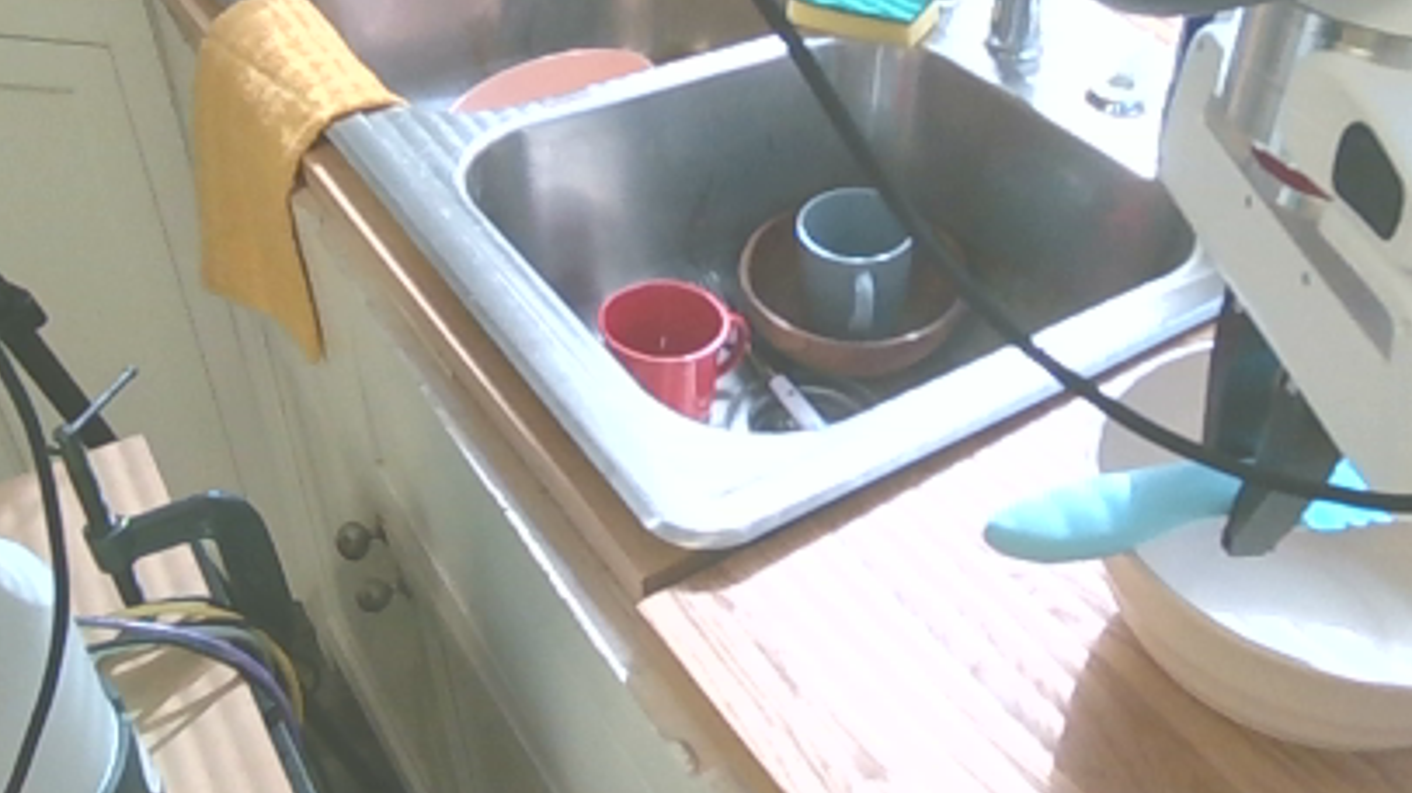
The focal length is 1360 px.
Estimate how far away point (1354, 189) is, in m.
0.368
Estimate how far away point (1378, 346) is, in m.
0.387
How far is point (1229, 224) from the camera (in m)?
0.475
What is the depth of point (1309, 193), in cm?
40.8
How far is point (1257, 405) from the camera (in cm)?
49.8
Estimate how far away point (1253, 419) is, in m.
0.502
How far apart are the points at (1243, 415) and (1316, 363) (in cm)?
8.3
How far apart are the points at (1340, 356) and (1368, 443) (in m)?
0.028
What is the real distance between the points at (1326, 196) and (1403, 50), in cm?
5.6
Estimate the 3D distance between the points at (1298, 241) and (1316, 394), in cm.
5.0
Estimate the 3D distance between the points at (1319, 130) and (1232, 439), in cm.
16.5
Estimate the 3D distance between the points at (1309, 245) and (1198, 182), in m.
0.079
